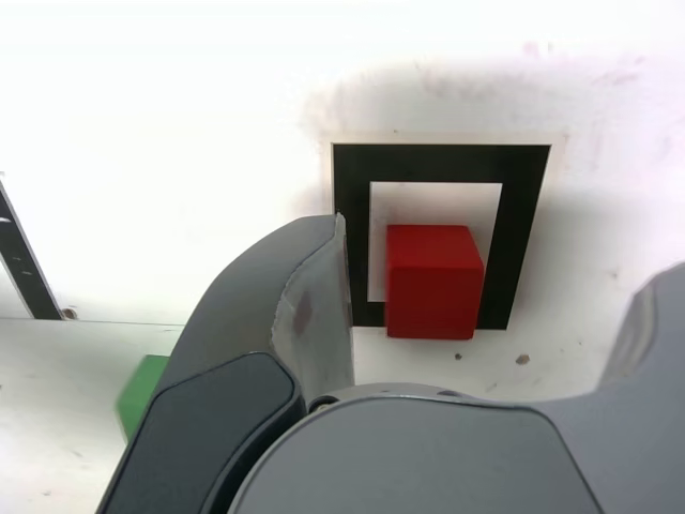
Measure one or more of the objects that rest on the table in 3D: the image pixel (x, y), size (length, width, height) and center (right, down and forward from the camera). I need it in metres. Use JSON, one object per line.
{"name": "red cube", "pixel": [435, 273], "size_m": [0.040, 0.040, 0.040], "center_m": [0.040, 0.009, 0.200]}

